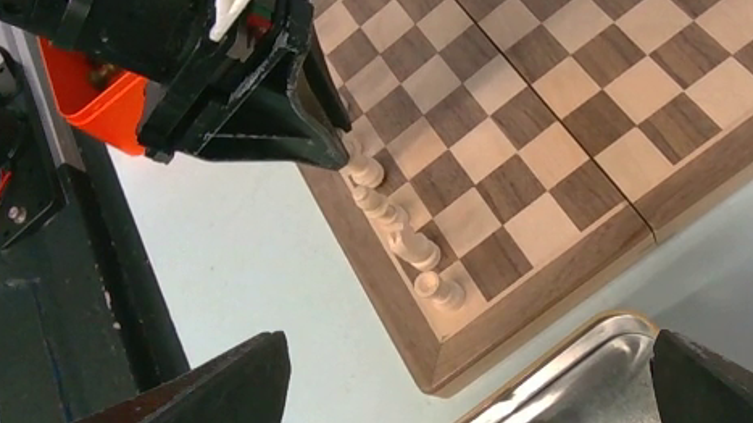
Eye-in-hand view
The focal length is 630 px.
- If the wrist turned the camera toward the board at pixel (595, 62), would it be turning left or right?
(A) right (B) left
- (A)
- If the camera pans steadily, which direction, right or left, keeps the board at pixel (595, 62) in view the longest?
(A) left (B) right
- (B)
